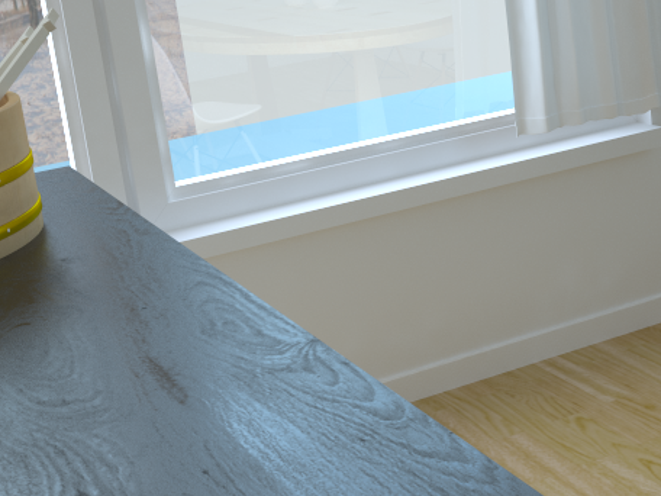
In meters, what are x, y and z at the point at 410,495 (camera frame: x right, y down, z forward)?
(0.04, 0.13, 0.69)

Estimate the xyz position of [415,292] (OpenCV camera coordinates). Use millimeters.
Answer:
(207, 107, 3120)

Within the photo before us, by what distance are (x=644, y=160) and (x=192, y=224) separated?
1214mm

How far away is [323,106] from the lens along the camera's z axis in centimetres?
302

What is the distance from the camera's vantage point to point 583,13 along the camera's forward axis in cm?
302

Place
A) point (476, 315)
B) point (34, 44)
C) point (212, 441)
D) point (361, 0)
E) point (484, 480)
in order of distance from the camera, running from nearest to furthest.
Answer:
1. point (484, 480)
2. point (212, 441)
3. point (34, 44)
4. point (361, 0)
5. point (476, 315)

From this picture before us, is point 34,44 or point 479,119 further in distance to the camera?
point 479,119

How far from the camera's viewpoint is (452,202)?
311cm

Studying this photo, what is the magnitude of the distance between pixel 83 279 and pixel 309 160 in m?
1.87

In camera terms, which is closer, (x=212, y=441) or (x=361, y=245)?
(x=212, y=441)

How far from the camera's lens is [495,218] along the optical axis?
3.17 m

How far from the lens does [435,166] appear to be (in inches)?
124

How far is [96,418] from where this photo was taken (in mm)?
858

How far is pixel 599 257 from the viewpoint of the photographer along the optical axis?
3321 millimetres

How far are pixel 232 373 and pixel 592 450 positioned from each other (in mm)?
2023

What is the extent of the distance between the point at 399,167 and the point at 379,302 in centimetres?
33

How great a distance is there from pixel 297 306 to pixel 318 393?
2159 millimetres

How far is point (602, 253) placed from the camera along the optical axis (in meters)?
3.32

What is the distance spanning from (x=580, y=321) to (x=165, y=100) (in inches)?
48.5

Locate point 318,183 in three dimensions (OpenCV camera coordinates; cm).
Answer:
(-3, -15, 302)

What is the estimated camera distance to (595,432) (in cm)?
287

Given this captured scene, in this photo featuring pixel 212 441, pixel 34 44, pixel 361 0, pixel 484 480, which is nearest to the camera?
pixel 484 480
